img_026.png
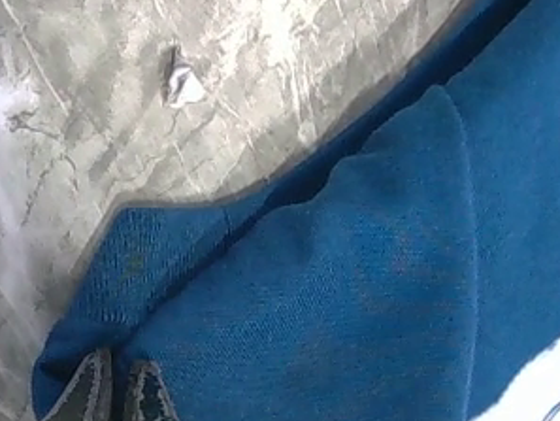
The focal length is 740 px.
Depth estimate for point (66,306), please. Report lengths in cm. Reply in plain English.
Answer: That's 14.7 cm.
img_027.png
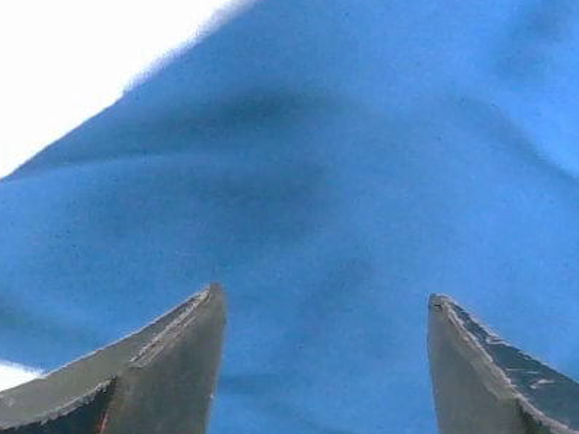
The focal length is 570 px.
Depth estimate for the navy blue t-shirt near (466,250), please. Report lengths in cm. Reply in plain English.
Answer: 25.8 cm from the camera.
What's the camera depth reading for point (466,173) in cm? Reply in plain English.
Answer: It's roughly 25.0 cm from the lens.
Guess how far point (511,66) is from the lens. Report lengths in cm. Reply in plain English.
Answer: The depth is 24.5 cm.
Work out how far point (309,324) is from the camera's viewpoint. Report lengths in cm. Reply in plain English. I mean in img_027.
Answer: Close to 24.8 cm.
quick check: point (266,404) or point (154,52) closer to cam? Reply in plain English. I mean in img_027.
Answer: Point (154,52), by the look of it.
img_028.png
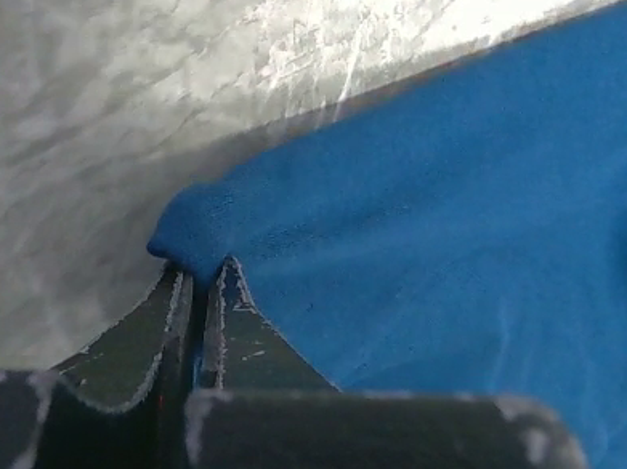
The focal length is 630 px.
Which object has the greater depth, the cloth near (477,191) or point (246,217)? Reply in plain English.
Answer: The more distant is the cloth near (477,191).
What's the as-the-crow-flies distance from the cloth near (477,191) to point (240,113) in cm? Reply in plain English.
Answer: ~9.3 cm
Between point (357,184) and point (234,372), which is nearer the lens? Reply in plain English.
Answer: point (234,372)
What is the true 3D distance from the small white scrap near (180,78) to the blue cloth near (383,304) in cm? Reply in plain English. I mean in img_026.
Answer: It's about 6.7 cm.
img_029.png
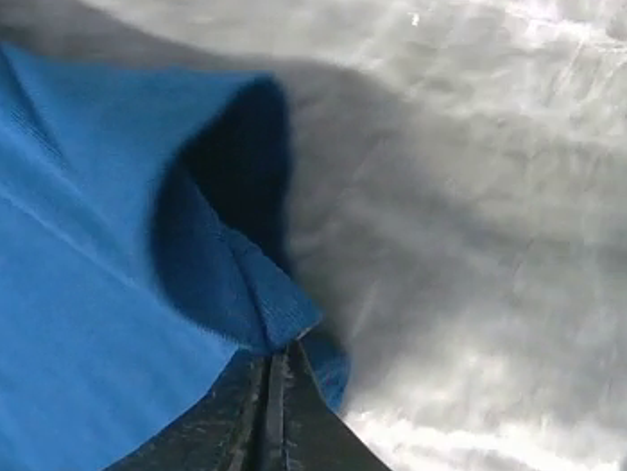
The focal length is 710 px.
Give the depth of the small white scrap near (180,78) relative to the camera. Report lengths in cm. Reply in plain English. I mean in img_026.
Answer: I'd estimate 15.4 cm.
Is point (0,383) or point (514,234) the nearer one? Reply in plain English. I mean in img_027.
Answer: Closer: point (0,383)
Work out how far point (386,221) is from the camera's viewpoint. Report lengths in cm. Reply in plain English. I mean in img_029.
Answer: Estimated at 18.3 cm.
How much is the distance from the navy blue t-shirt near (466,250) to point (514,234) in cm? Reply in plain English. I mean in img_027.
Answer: Approximately 2.6 cm.
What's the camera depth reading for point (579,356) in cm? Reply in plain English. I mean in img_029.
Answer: About 17.6 cm.
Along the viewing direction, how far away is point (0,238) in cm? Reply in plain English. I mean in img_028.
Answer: That's 14.3 cm.
